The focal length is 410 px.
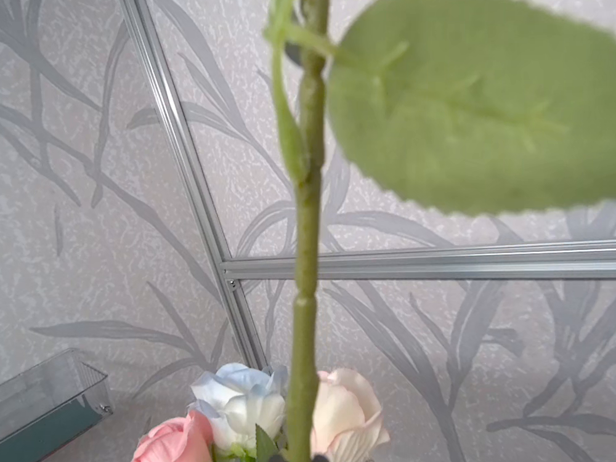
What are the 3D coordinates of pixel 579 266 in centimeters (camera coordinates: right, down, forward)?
(27.7, 3.4, 43.6)

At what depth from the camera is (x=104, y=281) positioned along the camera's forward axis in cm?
67.6

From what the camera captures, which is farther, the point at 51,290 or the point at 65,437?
the point at 51,290

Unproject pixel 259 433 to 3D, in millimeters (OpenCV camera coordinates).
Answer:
(-29, 111, 242)

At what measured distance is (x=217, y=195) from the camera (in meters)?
0.793

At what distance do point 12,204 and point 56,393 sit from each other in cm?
26.9

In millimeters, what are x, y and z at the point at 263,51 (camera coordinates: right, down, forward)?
(-69, -251, 623)

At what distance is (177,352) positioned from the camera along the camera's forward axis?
765 mm

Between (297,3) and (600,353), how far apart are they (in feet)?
1.859

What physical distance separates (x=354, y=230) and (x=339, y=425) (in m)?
0.408

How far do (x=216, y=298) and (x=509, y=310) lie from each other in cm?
53.5

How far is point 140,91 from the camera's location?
74.3cm

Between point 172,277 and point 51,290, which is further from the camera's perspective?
point 172,277

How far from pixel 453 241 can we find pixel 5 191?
2.049 feet

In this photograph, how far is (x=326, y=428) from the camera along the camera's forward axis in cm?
24.7

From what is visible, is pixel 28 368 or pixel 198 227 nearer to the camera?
pixel 28 368

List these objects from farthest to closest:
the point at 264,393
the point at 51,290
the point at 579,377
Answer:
the point at 51,290, the point at 579,377, the point at 264,393

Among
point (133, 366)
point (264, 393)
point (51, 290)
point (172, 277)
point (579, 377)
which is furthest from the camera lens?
point (172, 277)

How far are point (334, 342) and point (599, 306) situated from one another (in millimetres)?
402

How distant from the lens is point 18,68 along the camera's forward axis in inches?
23.69

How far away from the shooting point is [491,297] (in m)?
0.543

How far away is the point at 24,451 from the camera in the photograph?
0.508 m

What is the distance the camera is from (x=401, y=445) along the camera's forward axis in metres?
0.723
